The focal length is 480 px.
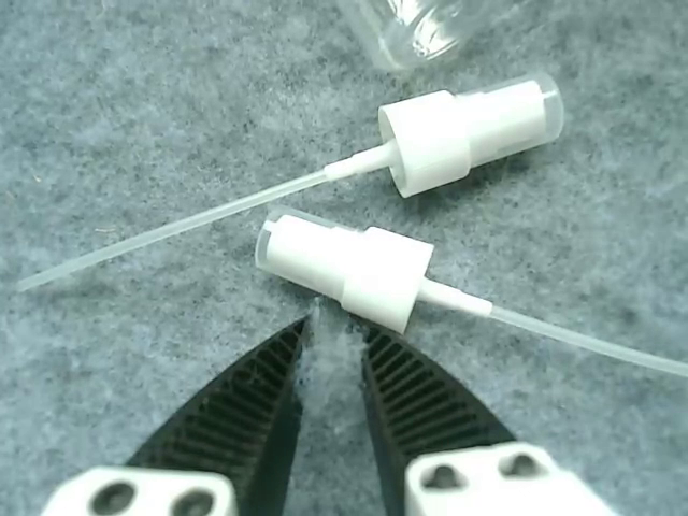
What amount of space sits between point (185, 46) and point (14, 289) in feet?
0.276

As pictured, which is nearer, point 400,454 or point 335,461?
point 400,454

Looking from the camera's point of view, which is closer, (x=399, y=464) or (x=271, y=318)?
(x=399, y=464)

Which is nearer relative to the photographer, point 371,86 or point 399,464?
point 399,464

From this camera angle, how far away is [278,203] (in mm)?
133

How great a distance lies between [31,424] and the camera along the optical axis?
0.445ft

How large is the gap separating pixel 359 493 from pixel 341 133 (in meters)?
0.095

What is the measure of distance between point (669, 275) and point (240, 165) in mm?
116

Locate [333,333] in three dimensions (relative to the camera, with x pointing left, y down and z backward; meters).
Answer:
(0.003, 0.020, -0.128)

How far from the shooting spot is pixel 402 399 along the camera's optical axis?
10.2cm

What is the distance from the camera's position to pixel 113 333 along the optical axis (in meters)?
0.135

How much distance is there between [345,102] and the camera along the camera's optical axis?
133 mm

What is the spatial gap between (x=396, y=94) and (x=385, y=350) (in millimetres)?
69

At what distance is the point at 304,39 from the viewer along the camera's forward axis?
135mm

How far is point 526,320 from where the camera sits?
0.124 m

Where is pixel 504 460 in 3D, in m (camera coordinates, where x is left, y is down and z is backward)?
(-0.026, 0.033, -0.079)

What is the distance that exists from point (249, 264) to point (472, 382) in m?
0.066

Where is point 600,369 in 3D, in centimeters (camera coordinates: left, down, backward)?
(-6.5, 2.9, -12.4)

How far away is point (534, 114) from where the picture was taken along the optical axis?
117mm

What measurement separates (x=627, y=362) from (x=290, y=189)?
3.85 inches

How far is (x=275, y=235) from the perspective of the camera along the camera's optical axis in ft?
0.388
